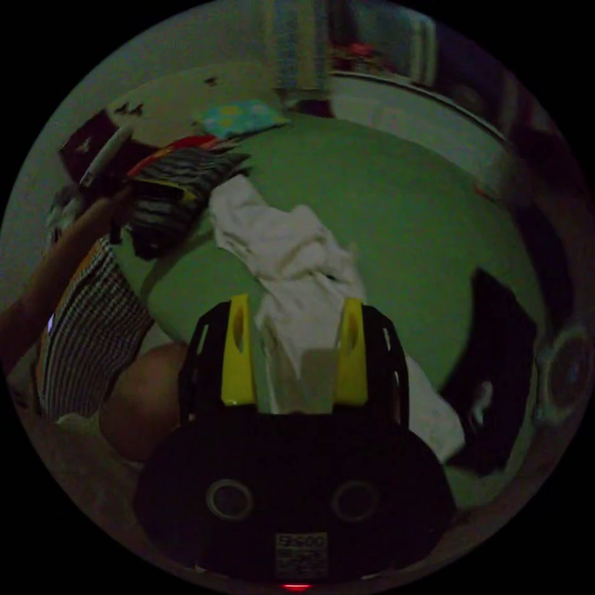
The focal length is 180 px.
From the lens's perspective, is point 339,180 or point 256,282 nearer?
point 256,282

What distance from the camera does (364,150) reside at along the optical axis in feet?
2.07

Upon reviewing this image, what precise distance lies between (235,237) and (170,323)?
0.837 feet

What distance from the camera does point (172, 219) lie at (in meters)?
0.37

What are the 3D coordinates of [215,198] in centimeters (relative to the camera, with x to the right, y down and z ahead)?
(-24.8, -30.4, 42.4)

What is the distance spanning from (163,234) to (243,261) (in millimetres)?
265

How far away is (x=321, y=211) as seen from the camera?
423mm

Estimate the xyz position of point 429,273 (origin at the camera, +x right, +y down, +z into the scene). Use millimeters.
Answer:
(303, -68, 339)

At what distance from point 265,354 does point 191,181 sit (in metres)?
0.54

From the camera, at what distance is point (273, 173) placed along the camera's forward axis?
513 millimetres

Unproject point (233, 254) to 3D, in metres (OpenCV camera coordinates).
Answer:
(-0.154, -0.111, 0.380)

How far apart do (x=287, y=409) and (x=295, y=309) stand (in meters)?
0.18

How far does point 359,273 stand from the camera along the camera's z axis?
0.34 m

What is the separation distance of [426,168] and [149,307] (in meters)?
1.29

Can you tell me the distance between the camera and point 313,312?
0.31 m

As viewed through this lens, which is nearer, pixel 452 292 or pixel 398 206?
pixel 452 292

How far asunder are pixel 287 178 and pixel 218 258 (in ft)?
1.18

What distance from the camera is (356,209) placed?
425 millimetres

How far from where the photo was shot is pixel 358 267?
0.35m

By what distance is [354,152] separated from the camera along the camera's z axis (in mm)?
611
